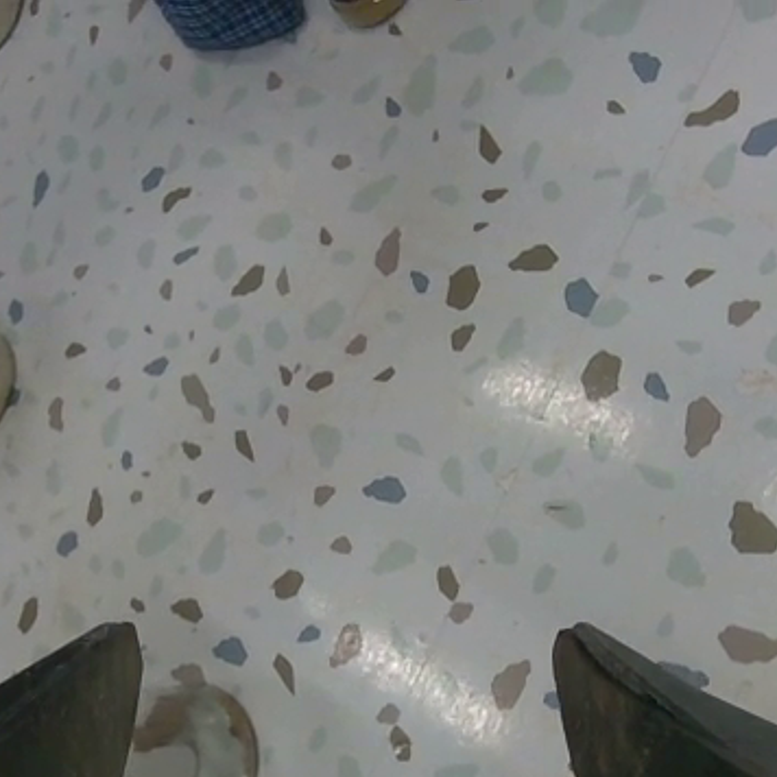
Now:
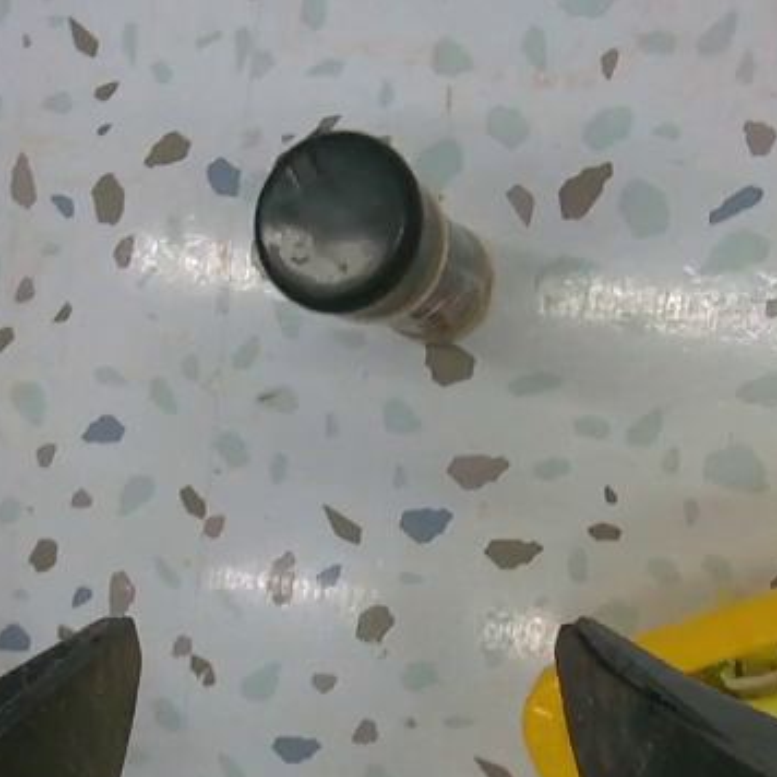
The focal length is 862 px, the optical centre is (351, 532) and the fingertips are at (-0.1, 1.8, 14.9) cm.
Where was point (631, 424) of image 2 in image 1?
out of view
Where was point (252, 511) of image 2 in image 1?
[503, 611]
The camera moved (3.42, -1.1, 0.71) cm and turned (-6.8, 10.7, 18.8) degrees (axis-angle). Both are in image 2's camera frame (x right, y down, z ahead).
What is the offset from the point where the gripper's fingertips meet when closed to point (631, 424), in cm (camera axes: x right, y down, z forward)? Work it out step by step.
Match in image 1: out of view, so can't triangulate
Depth by eye ≈ 27.9 cm
Right of the camera = (x - centre x) · depth / focal length = (631 - 351) · 27.9 / 862 = 9.1 cm
Down from the camera = (y - centre y) · depth / focal length = (424 - 532) · 27.9 / 862 = -3.5 cm
From the fingertips = (right, down, depth) - fingertips = (9.1, -3.5, 27.9) - (-0.1, 1.8, 14.9) = (9.2, -5.3, 13.0) cm
If I closed now, would that point be between the fingertips? no
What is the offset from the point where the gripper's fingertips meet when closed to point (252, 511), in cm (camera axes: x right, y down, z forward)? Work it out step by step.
Match in image 1: (503, 611)
Lens distortion: small
With the camera's turn undone = (503, 611) rotated by (6.8, -10.7, -18.8) degrees = (343, 483)
Disparity in x = 343 - 252 = 91 px
Pixels from centre = 343 - 351 = -8 px
Depth = (focal length · move right - pixels from centre · move ahead) / disparity = (862 · 3.42 - (-8) · 0.71) / 91 = (2948.04 - (-5.68)) / 91 = 2953.72 / 91 = 32.5 cm
Right of the camera = (x - centre x) · depth / focal length = (252 - 351) · 32.5 / 862 = -3.7 cm
Down from the camera = (y - centre y) · depth / focal length = (511 - 532) · 32.5 / 862 = -0.8 cm
From the fingertips = (right, down, depth) - fingertips = (-3.7, -0.8, 32.5) - (-0.1, 1.8, 14.9) = (-3.6, -2.6, 17.6) cm
If I closed now, would that point be between the fingertips? no
